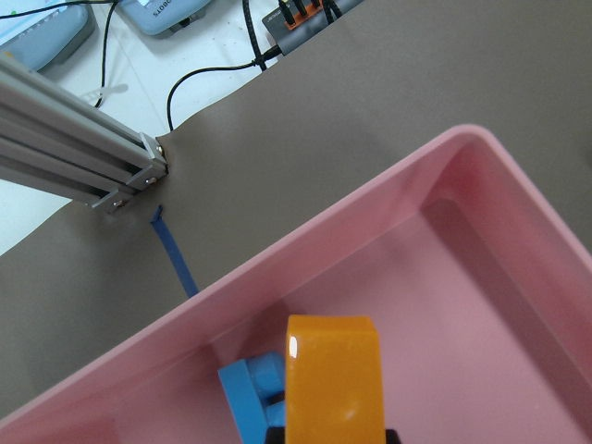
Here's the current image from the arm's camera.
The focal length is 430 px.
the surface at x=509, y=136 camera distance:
29.4 cm
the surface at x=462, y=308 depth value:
28.0 cm
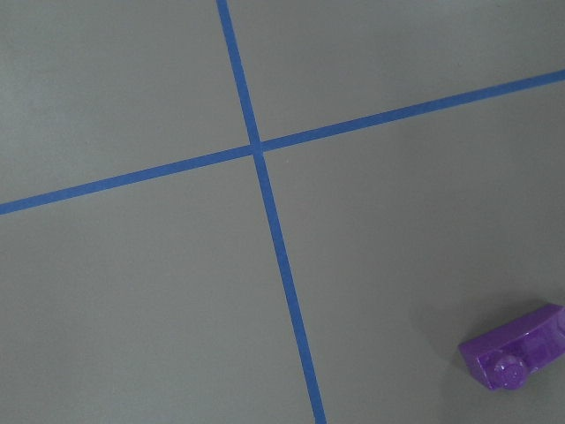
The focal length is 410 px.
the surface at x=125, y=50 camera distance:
40.1 cm
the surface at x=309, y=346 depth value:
37.9 cm
